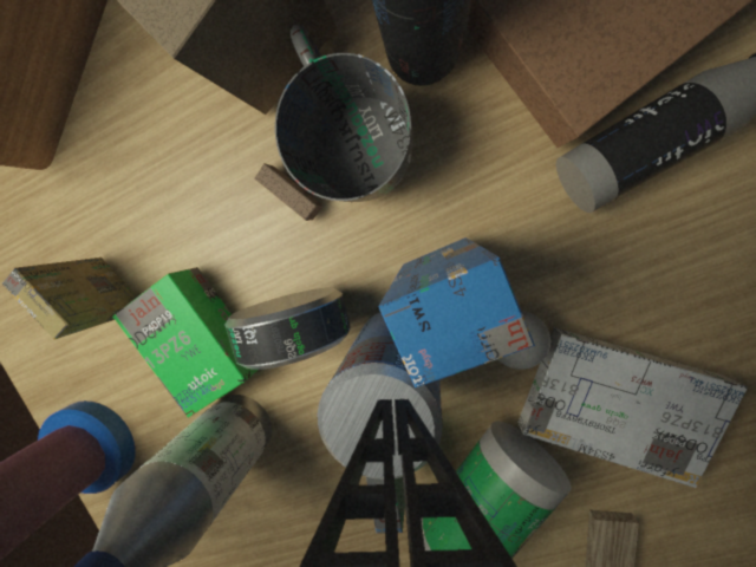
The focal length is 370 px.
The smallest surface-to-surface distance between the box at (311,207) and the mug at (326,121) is 1.3 centimetres.
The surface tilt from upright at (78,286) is 0 degrees.
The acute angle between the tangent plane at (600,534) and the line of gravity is 89 degrees.
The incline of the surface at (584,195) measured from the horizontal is 90 degrees.
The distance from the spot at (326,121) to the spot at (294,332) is 16.2 centimetres.
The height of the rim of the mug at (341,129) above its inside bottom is 6.6 centimetres.
